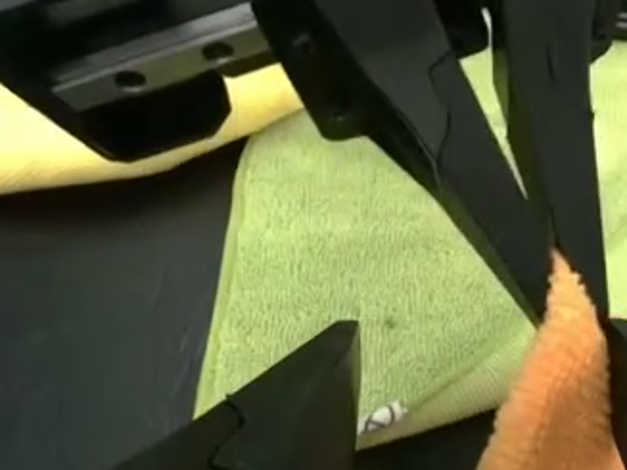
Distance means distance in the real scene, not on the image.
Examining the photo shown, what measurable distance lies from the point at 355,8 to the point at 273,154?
194 mm

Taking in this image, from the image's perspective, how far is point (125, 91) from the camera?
0.146 meters

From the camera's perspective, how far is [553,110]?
10.4cm

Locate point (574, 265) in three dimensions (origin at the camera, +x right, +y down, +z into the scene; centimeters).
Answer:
(4.5, 0.5, 10.1)

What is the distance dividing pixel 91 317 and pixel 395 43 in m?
0.184

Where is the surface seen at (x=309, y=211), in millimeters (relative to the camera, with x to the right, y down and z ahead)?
(0, -10, 277)

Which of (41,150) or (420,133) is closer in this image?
(420,133)

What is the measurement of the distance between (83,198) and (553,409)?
249 millimetres

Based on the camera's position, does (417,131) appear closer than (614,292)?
Yes

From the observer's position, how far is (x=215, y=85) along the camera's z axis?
6.57 inches

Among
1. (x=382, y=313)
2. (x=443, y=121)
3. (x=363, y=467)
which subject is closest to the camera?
(x=443, y=121)

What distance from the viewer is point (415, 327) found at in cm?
23.4

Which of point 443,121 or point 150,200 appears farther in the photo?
point 150,200

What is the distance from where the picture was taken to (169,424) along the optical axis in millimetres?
220

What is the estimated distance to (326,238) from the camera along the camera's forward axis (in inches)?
10.48

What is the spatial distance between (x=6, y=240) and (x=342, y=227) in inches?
5.38

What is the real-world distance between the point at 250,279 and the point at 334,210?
0.050m

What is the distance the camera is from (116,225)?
0.931ft

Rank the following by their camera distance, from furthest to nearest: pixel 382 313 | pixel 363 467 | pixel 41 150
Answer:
pixel 41 150
pixel 382 313
pixel 363 467

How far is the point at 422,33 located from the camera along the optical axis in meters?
0.109

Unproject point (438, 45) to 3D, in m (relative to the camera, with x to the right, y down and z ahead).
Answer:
(0.022, -0.034, 0.108)

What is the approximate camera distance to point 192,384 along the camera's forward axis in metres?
0.230

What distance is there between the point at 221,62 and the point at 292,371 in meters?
0.081
